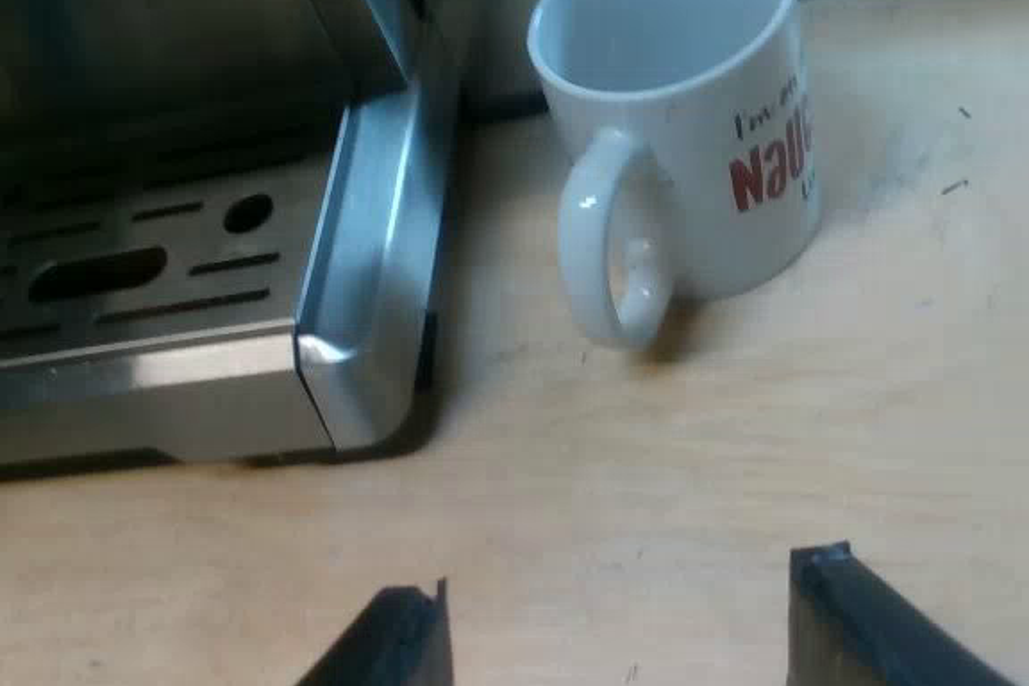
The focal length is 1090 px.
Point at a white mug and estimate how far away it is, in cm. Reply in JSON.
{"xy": [688, 122], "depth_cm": 31.3}
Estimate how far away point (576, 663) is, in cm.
31.7
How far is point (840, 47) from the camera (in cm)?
43.8
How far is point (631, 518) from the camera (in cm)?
33.9
